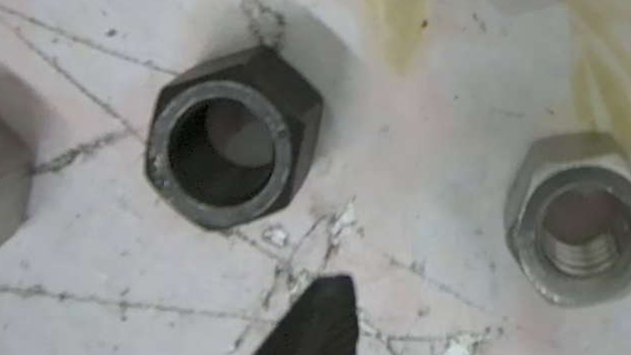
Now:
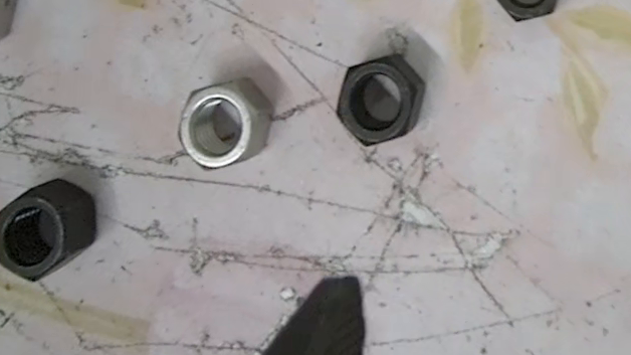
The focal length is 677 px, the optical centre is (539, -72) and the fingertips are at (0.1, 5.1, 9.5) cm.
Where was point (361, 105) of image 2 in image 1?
[201, 151]
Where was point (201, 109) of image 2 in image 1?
out of view
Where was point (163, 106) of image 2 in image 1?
out of view
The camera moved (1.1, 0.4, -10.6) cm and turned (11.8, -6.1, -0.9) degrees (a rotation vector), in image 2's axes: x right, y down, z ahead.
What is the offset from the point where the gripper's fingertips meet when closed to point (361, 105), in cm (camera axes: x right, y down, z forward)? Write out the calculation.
In image 1: (201, 151)
Lens distortion: small
Corrected for the turn = (201, 151) rotated by (-11.8, 6.1, 0.9) degrees = (256, 298)
Shift in y = 298 - 105 = 193 px
Pixels from centre = 298 - (-72) = 370 px
Depth = (focal length * move down - pixels from centre * move ahead) / shift = (677 * 0.4 - 370 * (-10.6)) / 193 = (270.8 - (-3922)) / 193 = 4192.8 / 193 = 21.7 cm
Right of the camera ≈ -5.7 cm
Down from the camera ≈ 5.3 cm
From the fingertips = (right, down, depth) - fingertips = (-5.7, 5.3, 21.7) - (0.1, 5.1, 9.5) = (-5.8, 0.2, 12.2) cm
Would the fingertips close on that exact spot? no
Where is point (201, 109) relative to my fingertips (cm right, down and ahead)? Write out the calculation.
In image 1: out of view, so can't triangulate
Depth ≈ 21.4 cm
Right of the camera ≈ -10.7 cm
Down from the camera ≈ 5.3 cm
From the fingertips = (right, down, depth) - fingertips = (-10.7, 5.3, 21.4) - (0.1, 5.1, 9.5) = (-10.8, 0.2, 11.9) cm
Would the fingertips close on that exact spot? no
